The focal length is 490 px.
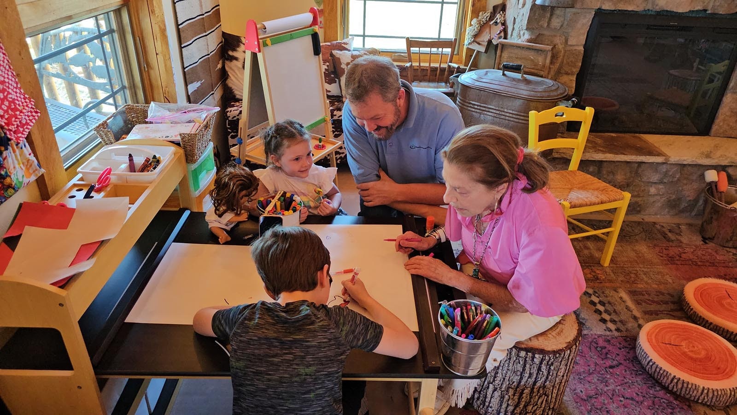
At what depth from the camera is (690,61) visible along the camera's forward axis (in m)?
3.47

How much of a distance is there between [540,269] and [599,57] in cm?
270

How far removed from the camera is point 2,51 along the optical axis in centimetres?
120

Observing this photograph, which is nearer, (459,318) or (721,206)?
(459,318)

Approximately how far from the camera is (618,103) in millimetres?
3586

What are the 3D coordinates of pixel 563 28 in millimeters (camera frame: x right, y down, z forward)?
(1358, -1244, 3377)

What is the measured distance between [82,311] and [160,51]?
1.65m

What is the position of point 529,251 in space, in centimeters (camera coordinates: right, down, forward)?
(45, 12, 135)

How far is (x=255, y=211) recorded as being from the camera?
67.6 inches

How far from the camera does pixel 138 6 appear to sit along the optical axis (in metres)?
2.25

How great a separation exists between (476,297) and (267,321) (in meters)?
0.75

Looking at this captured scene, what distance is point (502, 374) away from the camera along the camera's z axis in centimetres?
171

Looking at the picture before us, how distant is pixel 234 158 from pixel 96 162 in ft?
6.29

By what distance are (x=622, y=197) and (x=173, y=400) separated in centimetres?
246

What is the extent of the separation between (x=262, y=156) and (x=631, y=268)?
7.38 feet

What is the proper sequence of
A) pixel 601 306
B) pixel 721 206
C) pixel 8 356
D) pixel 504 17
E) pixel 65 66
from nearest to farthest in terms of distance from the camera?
1. pixel 8 356
2. pixel 65 66
3. pixel 601 306
4. pixel 721 206
5. pixel 504 17

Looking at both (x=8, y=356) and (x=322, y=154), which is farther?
(x=322, y=154)

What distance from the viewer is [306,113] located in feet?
10.0

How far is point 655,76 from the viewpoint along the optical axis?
3.54m

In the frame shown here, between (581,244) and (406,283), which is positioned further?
(581,244)

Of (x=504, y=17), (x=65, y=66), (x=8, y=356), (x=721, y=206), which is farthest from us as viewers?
(x=504, y=17)

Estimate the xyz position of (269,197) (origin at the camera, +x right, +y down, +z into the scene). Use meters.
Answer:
(-0.33, -0.03, 1.62)

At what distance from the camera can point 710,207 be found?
3125mm
